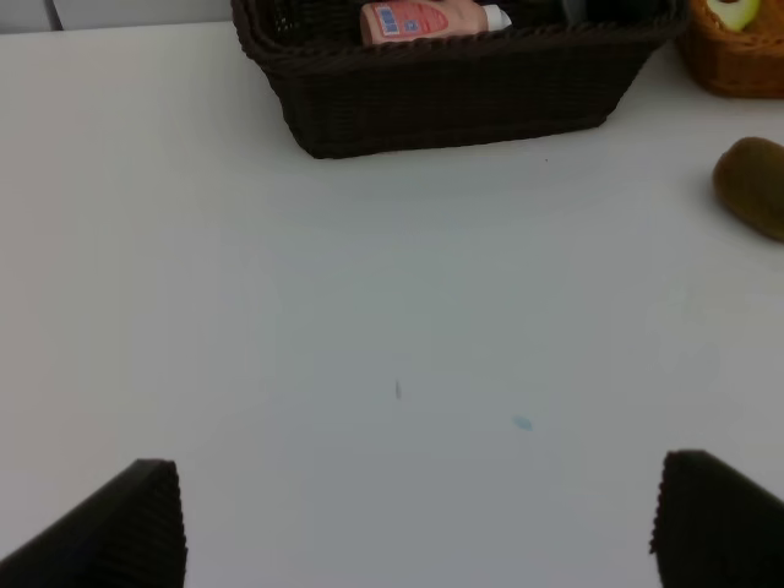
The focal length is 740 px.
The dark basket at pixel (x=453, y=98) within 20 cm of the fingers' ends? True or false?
false
